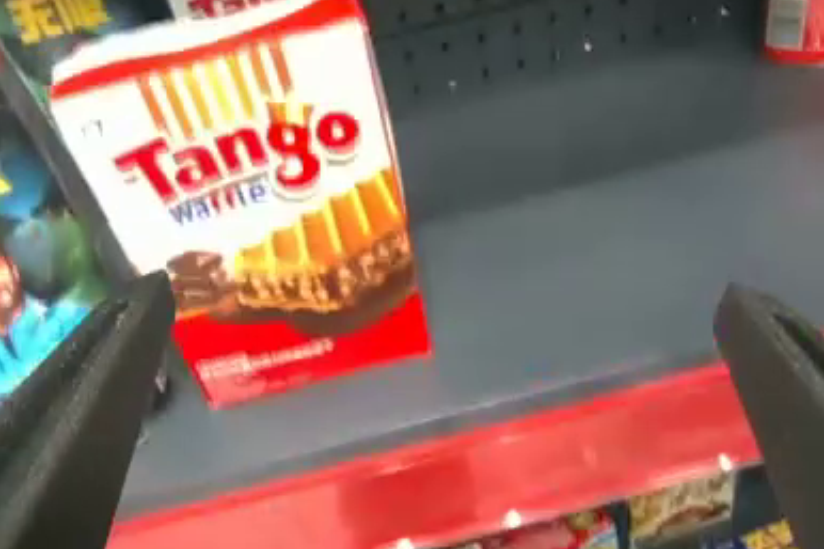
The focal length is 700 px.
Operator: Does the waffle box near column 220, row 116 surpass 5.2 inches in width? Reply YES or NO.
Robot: NO.
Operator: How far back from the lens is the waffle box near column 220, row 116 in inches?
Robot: 9
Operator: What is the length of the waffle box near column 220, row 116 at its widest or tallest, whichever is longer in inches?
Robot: 5
